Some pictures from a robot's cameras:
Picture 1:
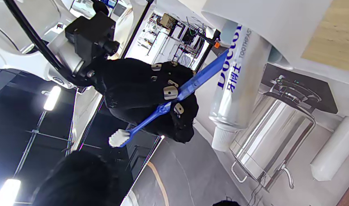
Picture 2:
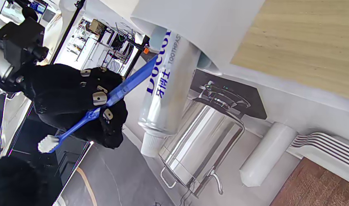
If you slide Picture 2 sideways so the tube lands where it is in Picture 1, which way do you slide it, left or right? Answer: right
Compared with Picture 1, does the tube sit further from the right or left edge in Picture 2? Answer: right
